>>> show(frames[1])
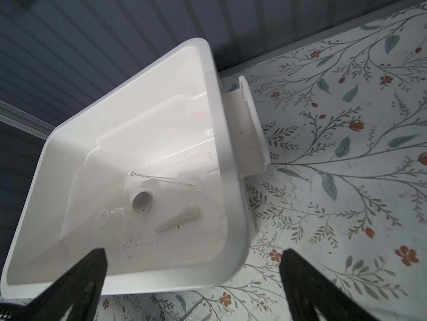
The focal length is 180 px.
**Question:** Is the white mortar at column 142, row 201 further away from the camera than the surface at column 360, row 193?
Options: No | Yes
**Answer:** Yes

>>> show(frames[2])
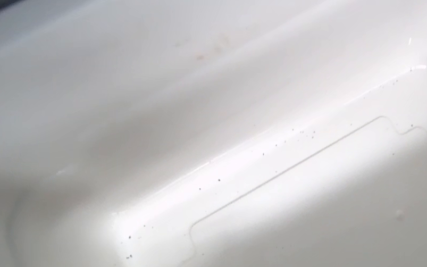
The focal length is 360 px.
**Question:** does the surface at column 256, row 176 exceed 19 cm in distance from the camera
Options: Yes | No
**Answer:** Yes

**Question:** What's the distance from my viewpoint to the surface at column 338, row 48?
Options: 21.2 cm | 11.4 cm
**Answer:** 21.2 cm

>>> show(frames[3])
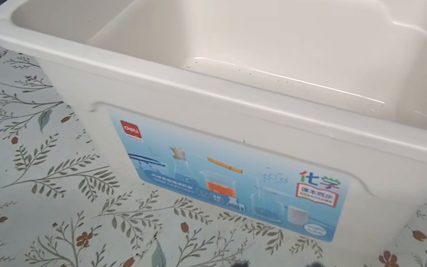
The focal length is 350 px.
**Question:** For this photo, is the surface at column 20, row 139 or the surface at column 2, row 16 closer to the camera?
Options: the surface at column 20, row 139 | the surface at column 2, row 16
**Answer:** the surface at column 2, row 16

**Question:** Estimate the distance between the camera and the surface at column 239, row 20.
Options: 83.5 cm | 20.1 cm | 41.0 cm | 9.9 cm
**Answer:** 41.0 cm

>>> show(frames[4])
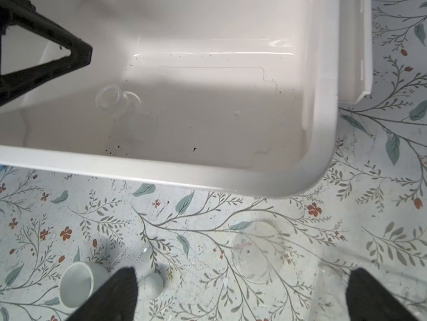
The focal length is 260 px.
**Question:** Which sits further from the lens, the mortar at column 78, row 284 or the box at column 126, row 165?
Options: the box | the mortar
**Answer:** the mortar

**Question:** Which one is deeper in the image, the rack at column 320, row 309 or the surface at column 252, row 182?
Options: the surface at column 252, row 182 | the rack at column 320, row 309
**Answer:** the rack at column 320, row 309

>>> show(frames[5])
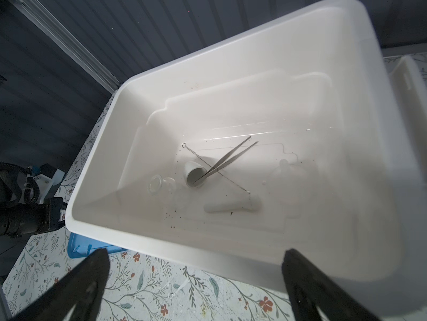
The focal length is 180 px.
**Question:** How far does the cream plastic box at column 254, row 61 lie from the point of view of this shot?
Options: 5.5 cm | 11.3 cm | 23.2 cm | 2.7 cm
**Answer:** 23.2 cm

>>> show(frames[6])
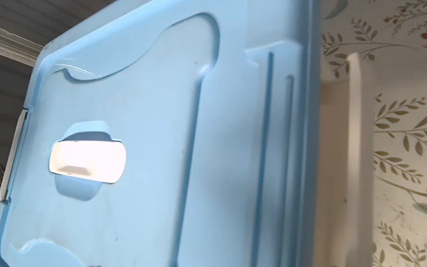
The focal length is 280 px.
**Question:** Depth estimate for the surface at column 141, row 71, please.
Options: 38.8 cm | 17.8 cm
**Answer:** 17.8 cm

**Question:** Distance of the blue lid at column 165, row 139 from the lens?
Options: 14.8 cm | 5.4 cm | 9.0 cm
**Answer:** 14.8 cm

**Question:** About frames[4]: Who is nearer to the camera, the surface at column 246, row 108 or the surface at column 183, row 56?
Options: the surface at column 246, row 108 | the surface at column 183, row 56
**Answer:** the surface at column 246, row 108

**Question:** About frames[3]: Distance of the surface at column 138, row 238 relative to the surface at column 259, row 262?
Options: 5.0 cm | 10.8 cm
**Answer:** 10.8 cm

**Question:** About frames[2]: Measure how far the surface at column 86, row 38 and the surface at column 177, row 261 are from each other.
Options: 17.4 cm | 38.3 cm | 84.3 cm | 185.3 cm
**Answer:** 17.4 cm

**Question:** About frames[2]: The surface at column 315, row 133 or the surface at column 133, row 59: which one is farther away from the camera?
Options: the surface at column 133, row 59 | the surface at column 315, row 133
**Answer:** the surface at column 315, row 133

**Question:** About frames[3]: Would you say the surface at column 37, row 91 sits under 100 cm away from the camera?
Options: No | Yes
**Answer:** Yes

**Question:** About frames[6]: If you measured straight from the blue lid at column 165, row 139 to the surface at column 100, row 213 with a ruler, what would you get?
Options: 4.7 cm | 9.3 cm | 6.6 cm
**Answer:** 6.6 cm

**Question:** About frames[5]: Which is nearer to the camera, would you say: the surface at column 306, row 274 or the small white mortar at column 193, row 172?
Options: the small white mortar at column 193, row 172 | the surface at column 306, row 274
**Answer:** the surface at column 306, row 274

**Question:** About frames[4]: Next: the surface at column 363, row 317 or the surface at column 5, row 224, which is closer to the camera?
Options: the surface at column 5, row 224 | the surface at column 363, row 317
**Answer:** the surface at column 363, row 317

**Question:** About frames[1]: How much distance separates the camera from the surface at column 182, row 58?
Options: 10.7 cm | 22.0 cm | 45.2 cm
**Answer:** 22.0 cm

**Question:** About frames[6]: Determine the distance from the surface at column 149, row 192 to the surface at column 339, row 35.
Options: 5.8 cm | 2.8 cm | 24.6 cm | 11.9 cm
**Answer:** 24.6 cm

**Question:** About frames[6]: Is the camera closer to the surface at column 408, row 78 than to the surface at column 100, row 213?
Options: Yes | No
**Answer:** No

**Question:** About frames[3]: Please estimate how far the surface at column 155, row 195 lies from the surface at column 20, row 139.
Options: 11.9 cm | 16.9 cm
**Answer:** 16.9 cm

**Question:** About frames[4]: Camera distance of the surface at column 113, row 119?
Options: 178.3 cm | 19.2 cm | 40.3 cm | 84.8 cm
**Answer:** 40.3 cm

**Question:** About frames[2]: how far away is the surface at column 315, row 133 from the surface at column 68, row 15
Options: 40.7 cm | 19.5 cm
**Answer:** 19.5 cm

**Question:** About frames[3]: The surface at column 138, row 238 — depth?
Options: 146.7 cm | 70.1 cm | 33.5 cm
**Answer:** 33.5 cm

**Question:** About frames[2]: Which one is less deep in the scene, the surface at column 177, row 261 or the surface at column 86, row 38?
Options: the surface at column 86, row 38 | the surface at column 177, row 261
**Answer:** the surface at column 86, row 38

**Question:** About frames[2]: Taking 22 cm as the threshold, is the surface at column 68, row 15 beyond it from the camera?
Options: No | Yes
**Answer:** No

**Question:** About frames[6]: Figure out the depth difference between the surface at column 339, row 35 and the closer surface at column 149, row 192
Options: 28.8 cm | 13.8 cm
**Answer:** 13.8 cm

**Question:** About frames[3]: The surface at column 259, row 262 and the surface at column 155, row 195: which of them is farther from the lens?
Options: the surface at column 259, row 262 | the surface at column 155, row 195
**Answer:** the surface at column 155, row 195

